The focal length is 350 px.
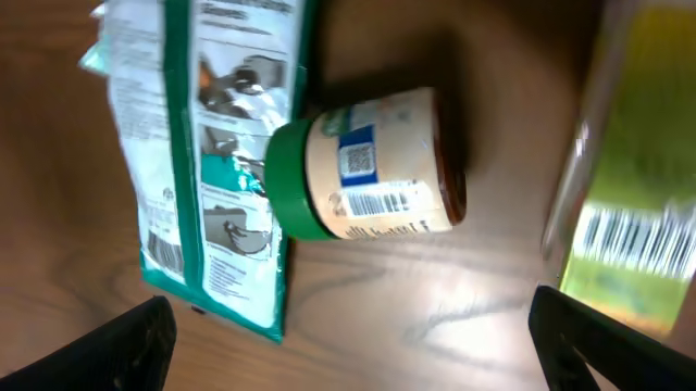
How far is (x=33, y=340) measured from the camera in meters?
0.444

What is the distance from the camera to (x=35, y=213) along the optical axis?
1.220ft

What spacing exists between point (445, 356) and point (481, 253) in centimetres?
7.6

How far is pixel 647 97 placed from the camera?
0.113 meters

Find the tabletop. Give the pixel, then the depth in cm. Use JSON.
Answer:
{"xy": [436, 325], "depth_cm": 22.4}

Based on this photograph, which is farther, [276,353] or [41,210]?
[41,210]

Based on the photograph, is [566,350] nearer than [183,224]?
Yes

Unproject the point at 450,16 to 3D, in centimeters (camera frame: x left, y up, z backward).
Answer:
(-5.4, 9.0, -17.8)

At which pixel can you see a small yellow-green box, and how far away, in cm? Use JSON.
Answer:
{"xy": [630, 217], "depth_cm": 12.2}

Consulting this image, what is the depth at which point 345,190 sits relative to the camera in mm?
150

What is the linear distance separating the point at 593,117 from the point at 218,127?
0.606 ft

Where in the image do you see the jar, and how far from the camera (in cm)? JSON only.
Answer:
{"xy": [370, 178], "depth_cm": 14.5}

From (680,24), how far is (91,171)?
1.297ft

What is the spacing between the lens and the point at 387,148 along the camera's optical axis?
141 mm

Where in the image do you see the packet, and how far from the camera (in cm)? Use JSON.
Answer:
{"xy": [207, 163], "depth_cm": 21.8}

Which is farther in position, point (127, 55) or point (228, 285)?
point (228, 285)

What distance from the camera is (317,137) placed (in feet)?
0.515

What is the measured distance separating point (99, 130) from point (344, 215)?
26.5 cm

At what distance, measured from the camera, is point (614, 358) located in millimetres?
66

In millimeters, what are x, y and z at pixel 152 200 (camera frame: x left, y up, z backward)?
(139, -5, -253)

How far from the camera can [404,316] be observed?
23.1 centimetres
